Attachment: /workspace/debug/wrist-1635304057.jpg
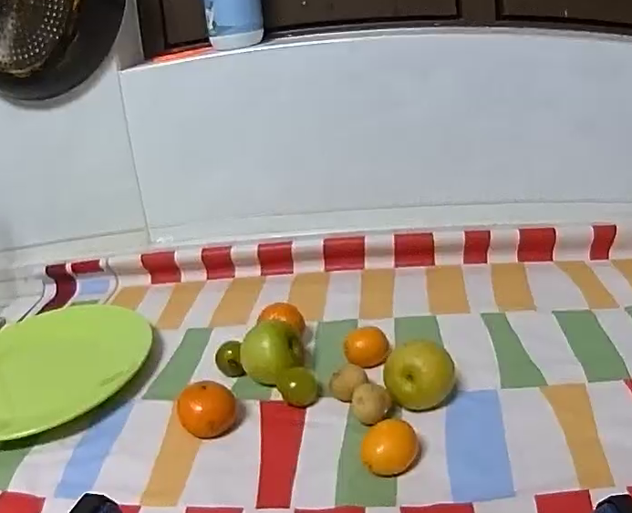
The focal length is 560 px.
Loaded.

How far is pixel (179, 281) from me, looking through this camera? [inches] 25.1 inches
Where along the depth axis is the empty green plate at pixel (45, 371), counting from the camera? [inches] 18.7 inches
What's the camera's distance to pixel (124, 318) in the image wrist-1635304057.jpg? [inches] 20.9 inches
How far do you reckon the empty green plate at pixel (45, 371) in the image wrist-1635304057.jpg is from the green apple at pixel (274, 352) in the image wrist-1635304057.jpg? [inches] 9.2 inches
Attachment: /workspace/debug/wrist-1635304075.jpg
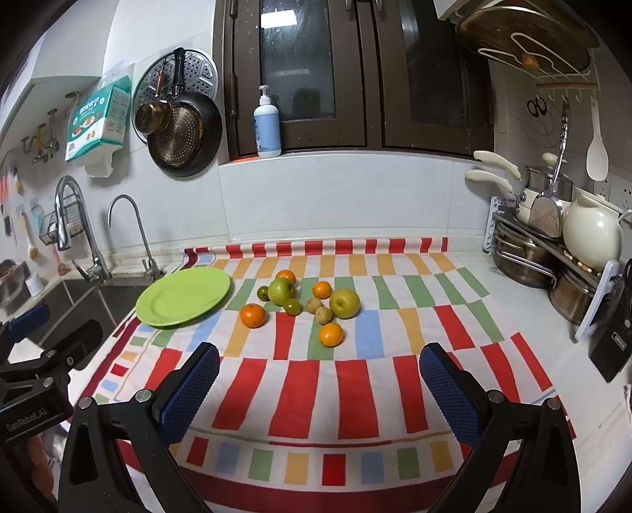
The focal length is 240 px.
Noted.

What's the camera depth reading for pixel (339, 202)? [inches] 22.6 inches
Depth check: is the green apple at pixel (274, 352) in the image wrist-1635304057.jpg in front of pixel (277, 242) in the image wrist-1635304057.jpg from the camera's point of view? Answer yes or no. yes
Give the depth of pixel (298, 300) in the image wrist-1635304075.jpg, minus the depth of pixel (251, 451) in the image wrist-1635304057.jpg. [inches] 3.6 inches
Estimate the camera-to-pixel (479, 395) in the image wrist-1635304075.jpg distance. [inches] 2.4 inches
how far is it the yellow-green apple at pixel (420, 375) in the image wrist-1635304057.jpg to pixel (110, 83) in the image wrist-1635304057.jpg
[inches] 18.0 inches
